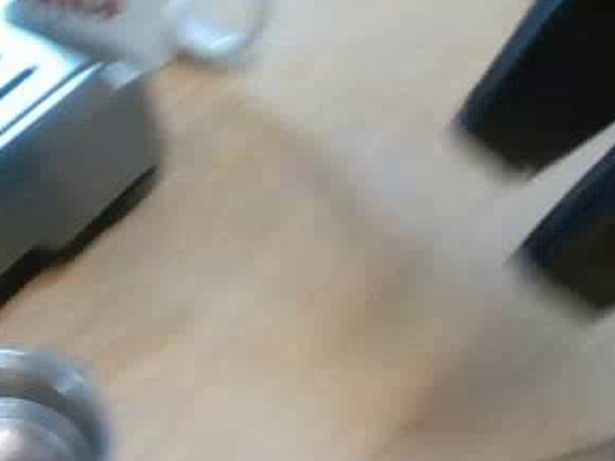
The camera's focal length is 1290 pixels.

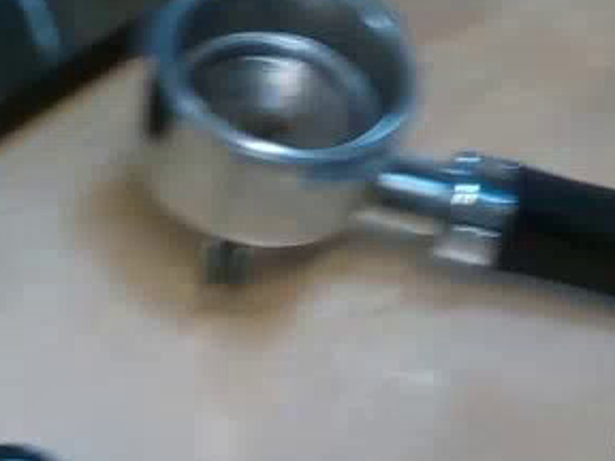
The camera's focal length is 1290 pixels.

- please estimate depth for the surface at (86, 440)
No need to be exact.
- Its depth is about 29 centimetres.
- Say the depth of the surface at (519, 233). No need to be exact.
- Estimated at 30 centimetres.
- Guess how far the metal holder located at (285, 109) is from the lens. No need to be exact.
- 30 centimetres or so.
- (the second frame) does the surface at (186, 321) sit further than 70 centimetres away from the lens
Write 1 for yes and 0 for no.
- 0
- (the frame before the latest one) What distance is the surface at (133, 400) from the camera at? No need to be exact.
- It's roughly 41 centimetres from the lens.
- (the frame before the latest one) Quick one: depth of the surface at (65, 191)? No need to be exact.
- I'd estimate 43 centimetres.
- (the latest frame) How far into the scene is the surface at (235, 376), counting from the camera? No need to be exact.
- Depth: 31 centimetres.
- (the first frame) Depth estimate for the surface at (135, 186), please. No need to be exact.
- The depth is 48 centimetres.
